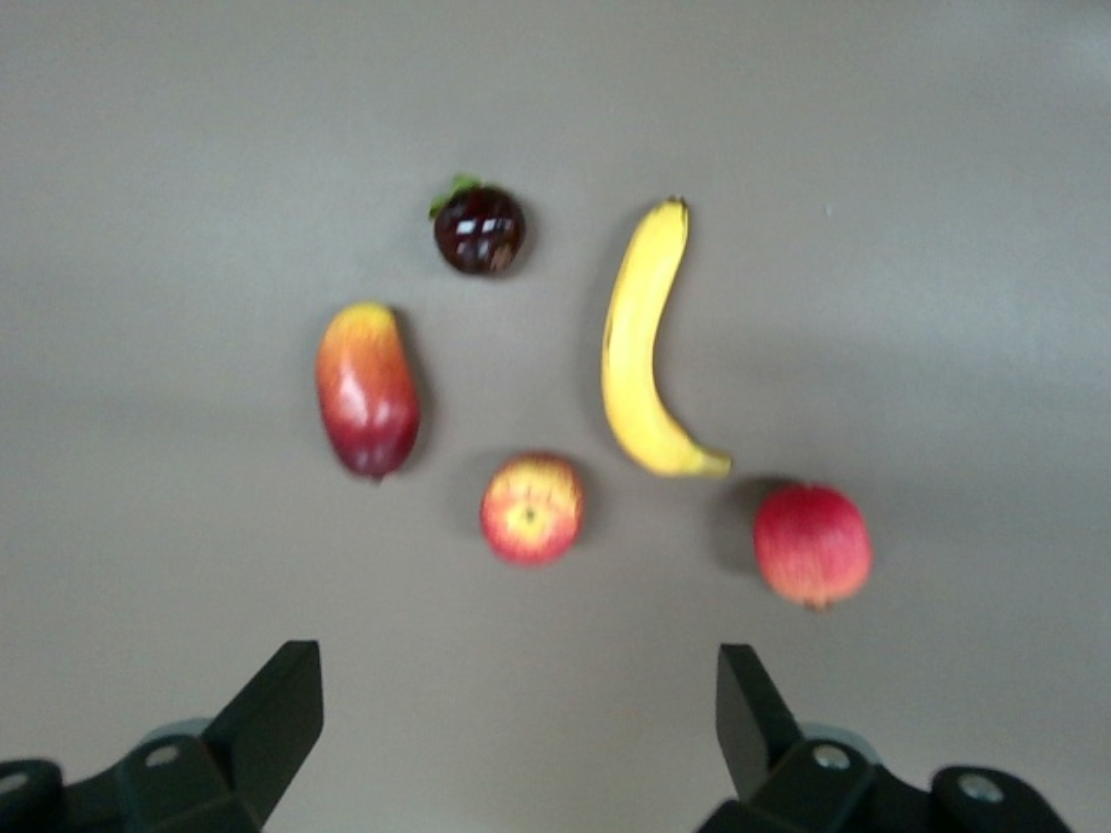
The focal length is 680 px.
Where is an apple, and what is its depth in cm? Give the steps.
Location: (530, 507)
Endpoints: (531, 453), (531, 564)
Apparent size = 564 - 453 = 111 px
Physical size ≈ 7.4 cm
Depth = focal length × physical size / apparent size = 680 × 7.4 / 111 = 45.3 cm
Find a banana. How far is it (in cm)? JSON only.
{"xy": [639, 347], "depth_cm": 44.4}
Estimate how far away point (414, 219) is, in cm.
47.5
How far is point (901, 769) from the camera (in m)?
0.522
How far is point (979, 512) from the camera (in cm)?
48.4
